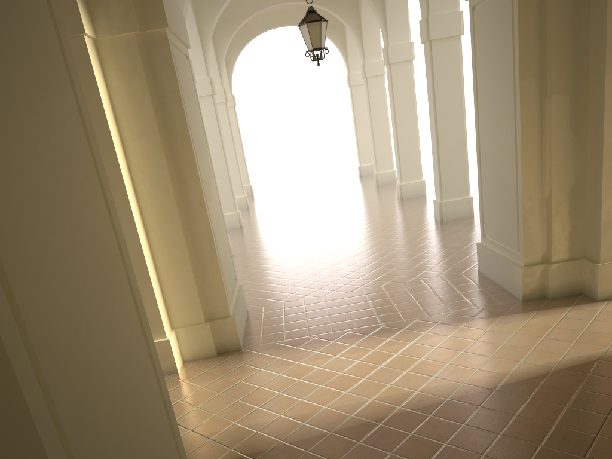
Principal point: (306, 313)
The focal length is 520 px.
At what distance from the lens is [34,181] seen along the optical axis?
6.46 feet

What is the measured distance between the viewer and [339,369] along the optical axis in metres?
5.49

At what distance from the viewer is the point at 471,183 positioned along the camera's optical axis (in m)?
15.7

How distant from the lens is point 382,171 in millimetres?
18450

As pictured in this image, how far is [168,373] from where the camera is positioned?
239 inches

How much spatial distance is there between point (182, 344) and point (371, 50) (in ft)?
47.7

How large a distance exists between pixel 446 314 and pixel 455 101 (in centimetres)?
612

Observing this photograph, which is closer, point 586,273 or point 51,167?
point 51,167

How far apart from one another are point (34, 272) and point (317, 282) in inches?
270

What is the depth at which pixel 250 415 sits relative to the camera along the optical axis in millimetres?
4895

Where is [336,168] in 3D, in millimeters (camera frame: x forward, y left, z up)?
(27815, -1636, 7693)

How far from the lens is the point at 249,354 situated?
20.5 ft

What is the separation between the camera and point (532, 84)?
5.66 m

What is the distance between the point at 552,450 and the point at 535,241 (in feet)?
10.7

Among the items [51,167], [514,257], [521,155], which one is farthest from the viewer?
[514,257]

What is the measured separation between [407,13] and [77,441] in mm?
14422

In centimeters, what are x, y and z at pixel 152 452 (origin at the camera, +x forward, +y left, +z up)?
(275, 81, -73)

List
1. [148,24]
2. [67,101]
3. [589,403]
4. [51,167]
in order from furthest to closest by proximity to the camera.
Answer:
[148,24] → [589,403] → [67,101] → [51,167]

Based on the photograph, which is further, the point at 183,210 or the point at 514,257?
the point at 514,257

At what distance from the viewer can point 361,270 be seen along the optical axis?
884 cm

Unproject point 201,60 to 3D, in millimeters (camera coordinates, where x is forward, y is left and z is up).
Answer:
(13507, 2691, 6512)

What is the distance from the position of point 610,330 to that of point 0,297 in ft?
18.0

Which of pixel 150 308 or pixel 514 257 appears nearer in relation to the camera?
pixel 150 308
